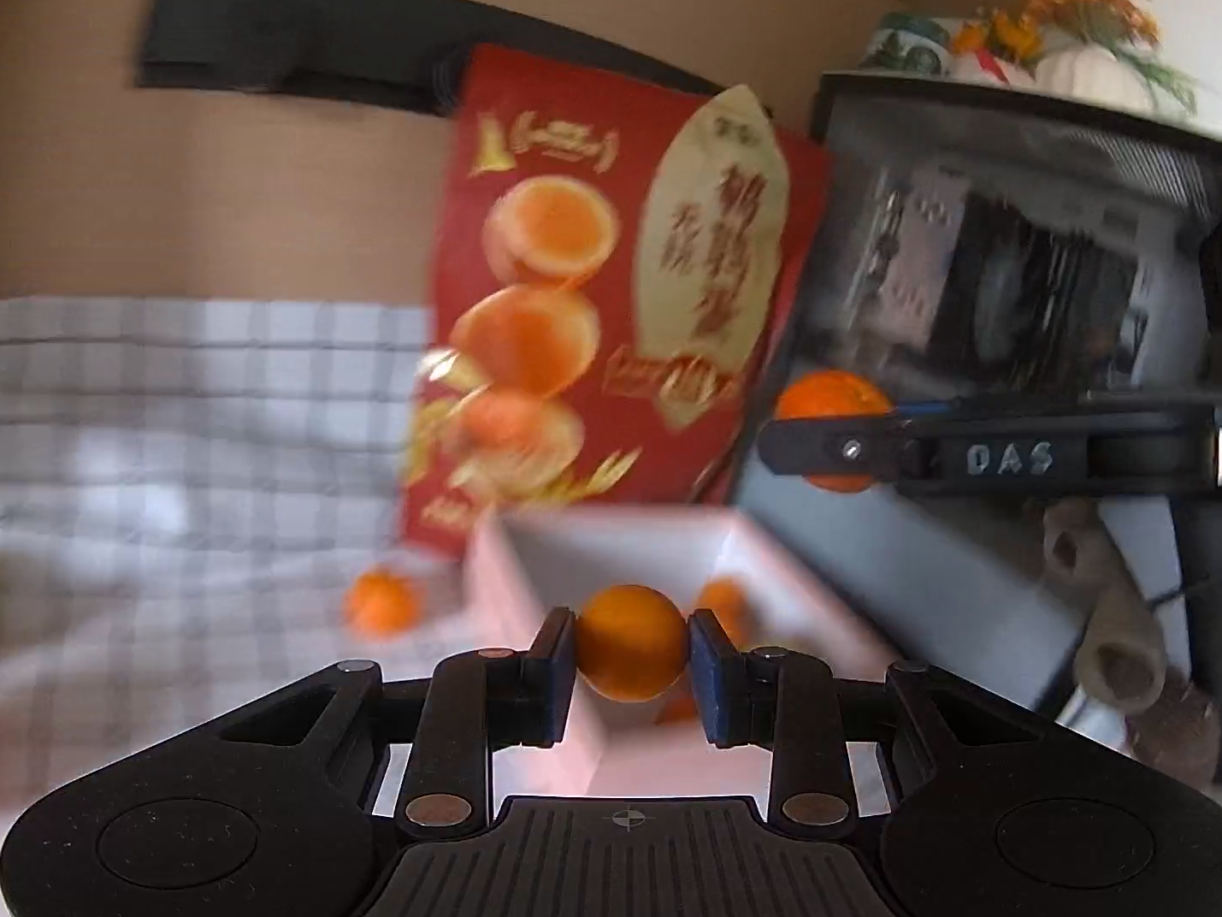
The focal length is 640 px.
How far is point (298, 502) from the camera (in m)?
0.387
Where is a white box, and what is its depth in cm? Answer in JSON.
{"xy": [615, 534], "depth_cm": 43.3}
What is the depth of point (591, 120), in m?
0.361
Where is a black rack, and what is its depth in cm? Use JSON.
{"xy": [1052, 265], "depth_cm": 38.8}
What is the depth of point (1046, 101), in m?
0.274
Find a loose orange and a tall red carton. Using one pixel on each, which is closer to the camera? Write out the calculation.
Loose orange: at (380, 603), depth ≈ 34.1 cm
Tall red carton: at (624, 290), depth ≈ 39.5 cm
Depths: 34.1 < 39.5
Closer: loose orange
